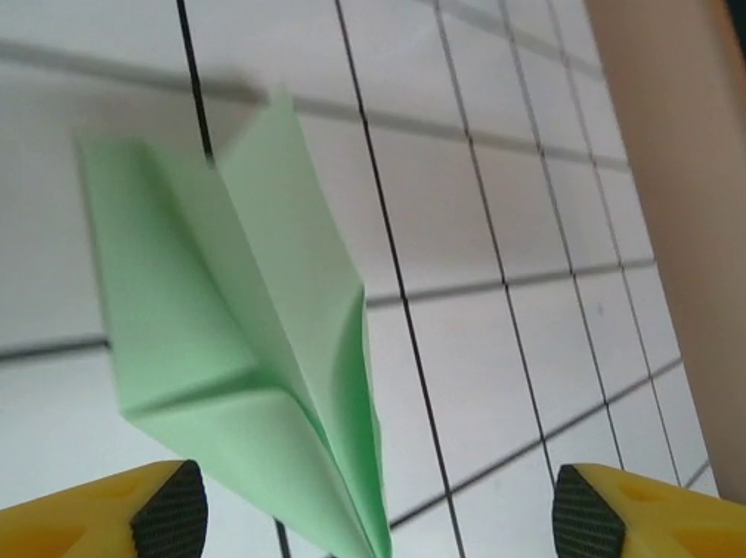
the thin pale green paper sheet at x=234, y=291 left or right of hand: left
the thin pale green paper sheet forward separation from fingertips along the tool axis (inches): 5.3
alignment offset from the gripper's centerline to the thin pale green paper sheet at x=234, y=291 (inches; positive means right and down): -2.2, 1.4
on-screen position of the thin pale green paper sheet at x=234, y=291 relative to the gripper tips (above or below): above
